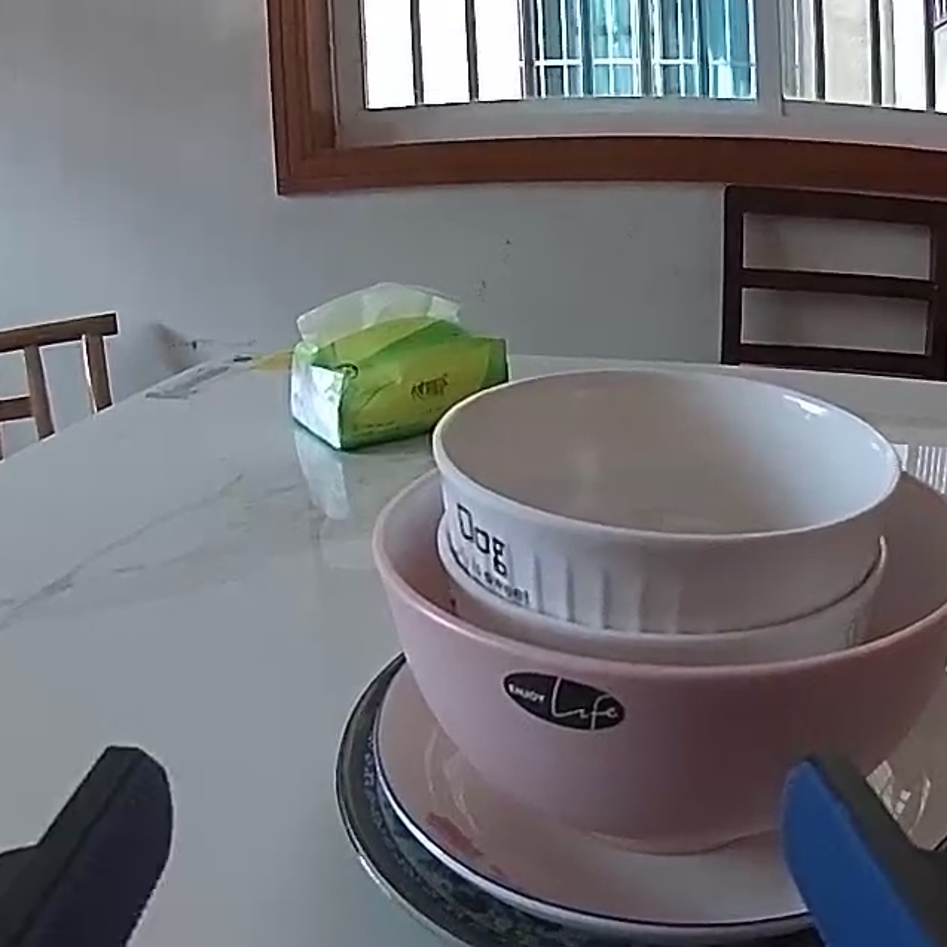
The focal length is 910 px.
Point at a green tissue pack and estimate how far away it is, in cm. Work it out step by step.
Location: (385, 363)
Edges: (290, 386), (487, 337)
Span in the image = sqrt((487 - 290)^2 + (386 - 337)^2) = 203 px
True span ≈ 14.4 cm
Depth = focal length * true span / span in the image = 910 * 14.4 / 203 = 64.6 cm
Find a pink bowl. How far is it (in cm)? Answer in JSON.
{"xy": [634, 751], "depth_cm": 16.3}
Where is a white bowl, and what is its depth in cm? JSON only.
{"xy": [641, 503], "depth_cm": 24.6}
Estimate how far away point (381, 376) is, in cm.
60.5
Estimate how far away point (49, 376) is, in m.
1.539
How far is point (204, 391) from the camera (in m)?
0.786
